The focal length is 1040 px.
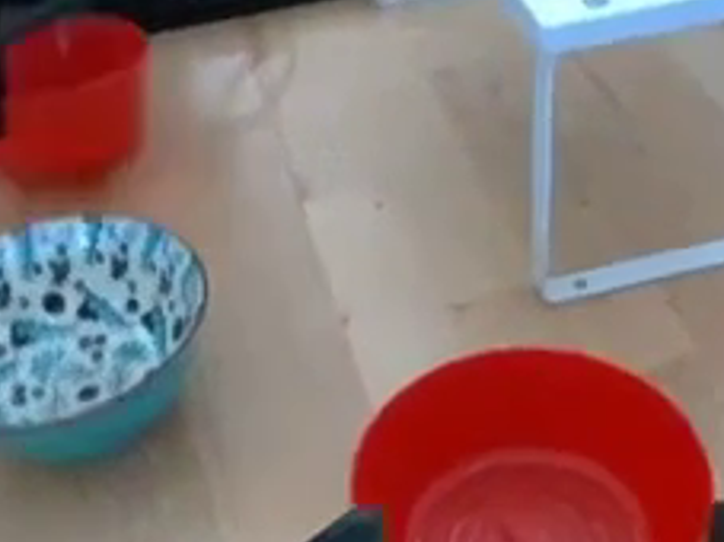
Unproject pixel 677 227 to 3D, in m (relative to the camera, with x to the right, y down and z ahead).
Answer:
(0.152, -0.020, 0.490)

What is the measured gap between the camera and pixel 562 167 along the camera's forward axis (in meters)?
0.538

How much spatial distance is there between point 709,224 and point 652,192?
0.036 meters

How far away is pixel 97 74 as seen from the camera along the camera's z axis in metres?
0.587

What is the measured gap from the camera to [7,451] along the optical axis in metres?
0.397

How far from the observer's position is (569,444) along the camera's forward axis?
0.381m

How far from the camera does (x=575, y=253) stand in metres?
0.484

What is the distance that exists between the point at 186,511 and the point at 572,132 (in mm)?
297

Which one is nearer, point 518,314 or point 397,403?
point 397,403

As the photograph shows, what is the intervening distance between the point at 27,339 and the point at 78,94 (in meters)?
0.151

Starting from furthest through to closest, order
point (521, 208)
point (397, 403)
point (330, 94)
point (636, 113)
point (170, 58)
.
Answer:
point (170, 58) > point (330, 94) > point (636, 113) > point (521, 208) > point (397, 403)

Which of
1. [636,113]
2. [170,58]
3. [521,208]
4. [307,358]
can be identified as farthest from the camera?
[170,58]

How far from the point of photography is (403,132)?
1.887 feet

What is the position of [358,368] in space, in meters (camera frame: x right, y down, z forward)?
(-0.001, 0.042, 0.442)

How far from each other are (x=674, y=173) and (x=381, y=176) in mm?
151

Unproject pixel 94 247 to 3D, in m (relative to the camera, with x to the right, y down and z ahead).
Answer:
(-0.114, -0.009, 0.455)

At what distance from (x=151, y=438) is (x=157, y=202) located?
0.535ft

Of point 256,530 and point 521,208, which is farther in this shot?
point 521,208

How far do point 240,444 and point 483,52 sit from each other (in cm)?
32.0

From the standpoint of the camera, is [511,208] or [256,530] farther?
[511,208]

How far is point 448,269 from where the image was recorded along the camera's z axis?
19.10 inches

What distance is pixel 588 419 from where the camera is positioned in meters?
0.373

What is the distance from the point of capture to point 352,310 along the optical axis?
471mm
